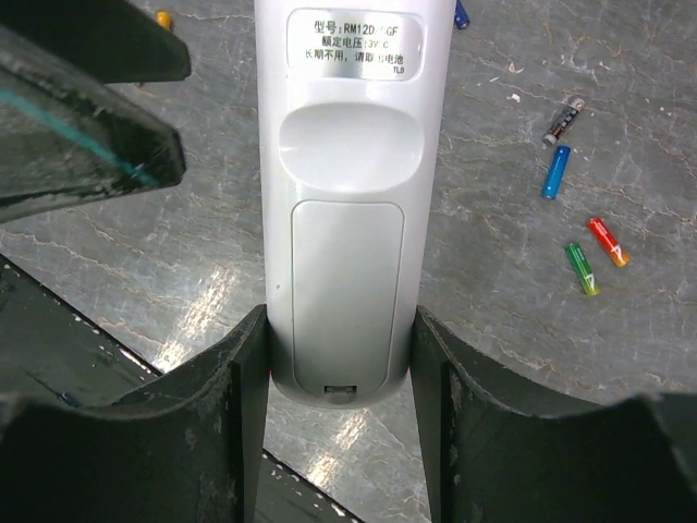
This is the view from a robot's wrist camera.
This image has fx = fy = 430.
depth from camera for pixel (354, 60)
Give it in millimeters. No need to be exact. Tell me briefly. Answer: 87 mm from the camera.
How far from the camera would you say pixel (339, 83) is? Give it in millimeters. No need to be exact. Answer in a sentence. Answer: Its depth is about 89 mm.
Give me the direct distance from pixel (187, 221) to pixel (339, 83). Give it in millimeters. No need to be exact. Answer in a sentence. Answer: I get 291 mm.
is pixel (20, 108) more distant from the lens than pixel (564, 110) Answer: nope
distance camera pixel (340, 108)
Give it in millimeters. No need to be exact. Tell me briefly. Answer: 92 mm or so.
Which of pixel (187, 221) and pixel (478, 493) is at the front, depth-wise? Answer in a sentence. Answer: It's pixel (478, 493).
